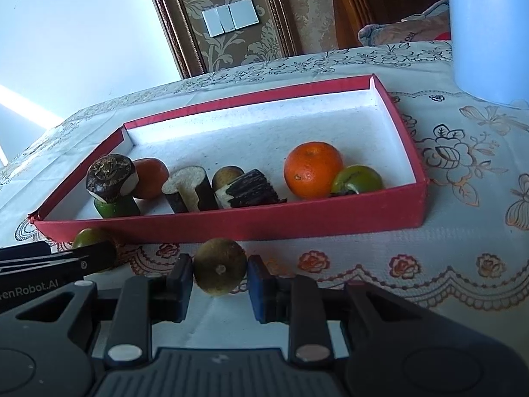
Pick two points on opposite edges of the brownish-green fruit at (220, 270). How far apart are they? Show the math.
Physical size ≈ 2.6 cm
Opposite edges: (220, 238), (220, 295)
Size in pixels = 295 - 238 = 57 px
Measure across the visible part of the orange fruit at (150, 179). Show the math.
Physical size ≈ 3.6 cm
Opposite edges: (150, 198), (151, 158)
Size in pixels = √((151 - 150)² + (198 - 158)²) = 40 px
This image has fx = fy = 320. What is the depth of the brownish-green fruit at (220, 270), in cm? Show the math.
Distance from the camera = focal length · physical size / size in pixels = 320 · 2.6 / 57 = 14.6 cm
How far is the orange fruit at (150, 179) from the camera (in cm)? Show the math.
Distance from the camera = focal length · physical size / size in pixels = 320 · 3.6 / 40 = 28.8 cm
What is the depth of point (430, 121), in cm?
25.1
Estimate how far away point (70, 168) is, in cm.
44.5
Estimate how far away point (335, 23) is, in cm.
107.2
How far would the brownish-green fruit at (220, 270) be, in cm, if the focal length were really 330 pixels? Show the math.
Distance from the camera = focal length · physical size / size in pixels = 330 · 2.6 / 57 = 15.1 cm
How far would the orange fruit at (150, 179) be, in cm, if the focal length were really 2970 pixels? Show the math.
Distance from the camera = focal length · physical size / size in pixels = 2970 · 3.6 / 40 = 267.3 cm
